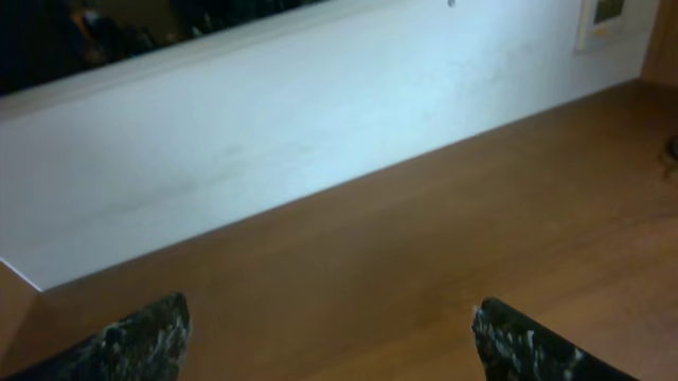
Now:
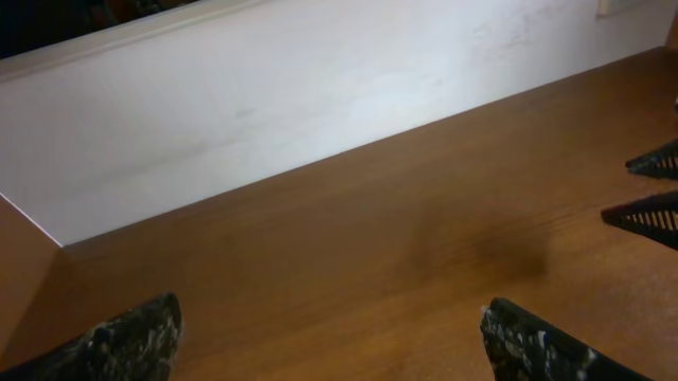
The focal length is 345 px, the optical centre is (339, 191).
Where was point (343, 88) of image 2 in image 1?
[331, 124]
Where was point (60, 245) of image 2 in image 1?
[40, 289]
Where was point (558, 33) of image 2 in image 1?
[539, 67]
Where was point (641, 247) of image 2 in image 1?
[630, 287]
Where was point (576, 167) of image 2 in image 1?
[563, 202]
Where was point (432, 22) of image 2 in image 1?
[417, 60]
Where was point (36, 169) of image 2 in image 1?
[16, 213]
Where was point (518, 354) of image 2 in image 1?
on the gripper
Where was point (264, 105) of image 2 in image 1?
[252, 143]
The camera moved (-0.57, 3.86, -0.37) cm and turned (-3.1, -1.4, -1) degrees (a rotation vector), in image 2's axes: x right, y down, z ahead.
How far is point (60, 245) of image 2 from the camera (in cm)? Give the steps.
Same point in image 1: (40, 289)
Lens distortion: small
Corrected for the turn = (40, 289) rotated by (3.1, 1.4, 1) degrees = (57, 262)
Parallax in y = 262 - 245 = 17 px
Pixels from centre = 262 - 191 = 71 px
Depth = (focal length × move down - pixels from centre × move ahead) / parallax = (345 × 3.86 - 71 × (-0.37)) / 17 = (1331.7 - (-26.27)) / 17 = 1357.97 / 17 = 79.9 cm
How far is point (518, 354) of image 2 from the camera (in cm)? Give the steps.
Same point in image 1: it moves with the camera, so can't triangulate
Depth ≈ 8.1 cm
